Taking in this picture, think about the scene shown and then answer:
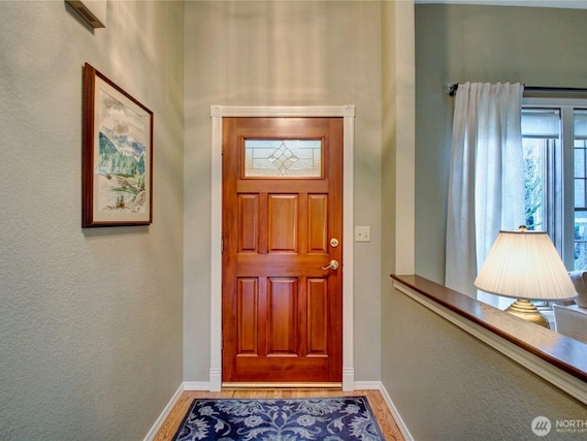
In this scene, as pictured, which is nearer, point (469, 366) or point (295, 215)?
point (469, 366)

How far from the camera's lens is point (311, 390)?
2.03 meters

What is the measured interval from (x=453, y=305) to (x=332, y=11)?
85.4 inches

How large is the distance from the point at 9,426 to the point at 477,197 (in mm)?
2730

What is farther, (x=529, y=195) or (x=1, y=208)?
(x=529, y=195)

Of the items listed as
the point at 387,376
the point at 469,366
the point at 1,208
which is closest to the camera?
the point at 1,208

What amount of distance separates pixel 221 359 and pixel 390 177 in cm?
181

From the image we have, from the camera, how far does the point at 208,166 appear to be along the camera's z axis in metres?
2.09

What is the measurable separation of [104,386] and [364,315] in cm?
160

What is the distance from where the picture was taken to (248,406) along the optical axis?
1871 millimetres

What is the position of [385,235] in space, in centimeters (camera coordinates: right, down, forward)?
(66, 11, 199)

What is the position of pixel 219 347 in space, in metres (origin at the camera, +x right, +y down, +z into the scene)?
(-0.55, 0.95, 2.07)

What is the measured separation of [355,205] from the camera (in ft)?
6.79

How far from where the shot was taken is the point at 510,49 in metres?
2.28

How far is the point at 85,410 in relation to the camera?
1.07 meters

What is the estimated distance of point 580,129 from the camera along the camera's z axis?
7.70ft

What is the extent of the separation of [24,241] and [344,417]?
6.16ft

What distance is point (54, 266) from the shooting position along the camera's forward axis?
0.94m

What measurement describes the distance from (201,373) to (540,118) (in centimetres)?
343

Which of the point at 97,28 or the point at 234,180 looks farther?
the point at 234,180

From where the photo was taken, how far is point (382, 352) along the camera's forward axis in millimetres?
2035

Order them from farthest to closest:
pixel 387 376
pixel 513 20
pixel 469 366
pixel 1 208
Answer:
pixel 513 20 → pixel 387 376 → pixel 469 366 → pixel 1 208

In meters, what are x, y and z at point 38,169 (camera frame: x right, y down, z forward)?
(-0.81, -0.16, 0.89)
